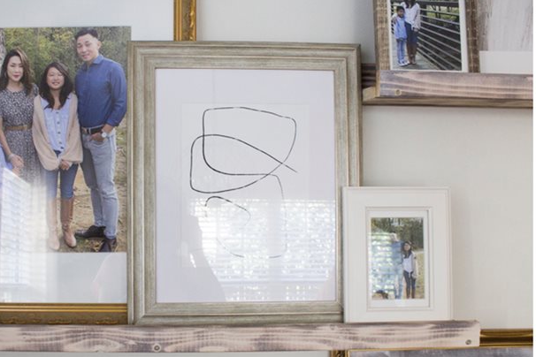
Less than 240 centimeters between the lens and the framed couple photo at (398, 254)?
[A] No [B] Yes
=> B
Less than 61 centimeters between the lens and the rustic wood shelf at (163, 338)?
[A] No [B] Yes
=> A
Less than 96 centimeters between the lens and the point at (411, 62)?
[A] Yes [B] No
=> B
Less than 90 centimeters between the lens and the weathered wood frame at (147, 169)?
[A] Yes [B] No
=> B
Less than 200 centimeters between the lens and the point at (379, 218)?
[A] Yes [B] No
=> A
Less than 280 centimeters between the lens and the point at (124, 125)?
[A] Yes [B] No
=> A
